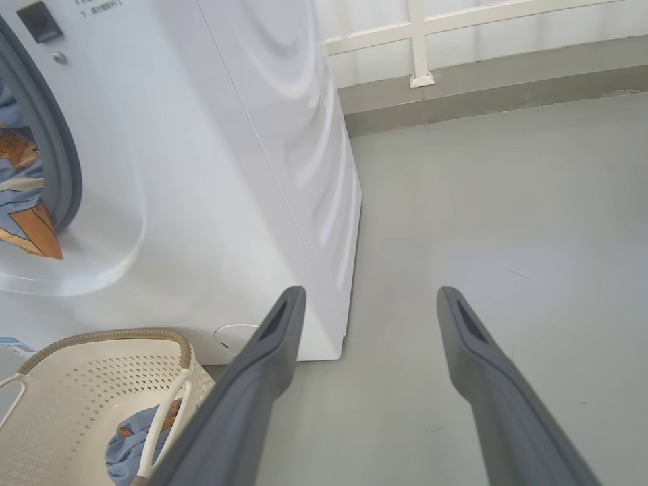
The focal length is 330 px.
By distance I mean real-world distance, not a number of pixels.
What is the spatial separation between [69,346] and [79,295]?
0.384ft

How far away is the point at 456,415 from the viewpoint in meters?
0.373

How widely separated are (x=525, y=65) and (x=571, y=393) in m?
0.905

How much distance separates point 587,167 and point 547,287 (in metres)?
0.329

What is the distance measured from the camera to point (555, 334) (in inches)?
15.76

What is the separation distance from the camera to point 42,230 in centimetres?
34.4

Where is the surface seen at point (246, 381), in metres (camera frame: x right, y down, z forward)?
(-0.016, 0.029, 0.072)

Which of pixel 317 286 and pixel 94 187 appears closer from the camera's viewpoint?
pixel 94 187

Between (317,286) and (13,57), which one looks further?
(317,286)

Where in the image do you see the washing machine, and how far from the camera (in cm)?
[232,169], 26.1 cm

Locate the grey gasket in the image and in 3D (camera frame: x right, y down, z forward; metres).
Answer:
[67, 169], at (-0.218, -0.063, 0.305)

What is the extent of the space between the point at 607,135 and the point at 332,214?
25.88 inches

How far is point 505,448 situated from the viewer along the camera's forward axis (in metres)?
0.059

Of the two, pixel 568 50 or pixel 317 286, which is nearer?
pixel 317 286

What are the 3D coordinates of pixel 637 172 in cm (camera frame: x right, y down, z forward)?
(58.6, -13.3, 55.3)

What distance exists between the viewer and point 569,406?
0.340 metres

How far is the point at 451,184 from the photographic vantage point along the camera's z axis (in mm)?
689

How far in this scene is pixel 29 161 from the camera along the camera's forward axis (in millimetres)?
337

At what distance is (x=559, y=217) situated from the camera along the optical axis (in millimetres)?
535
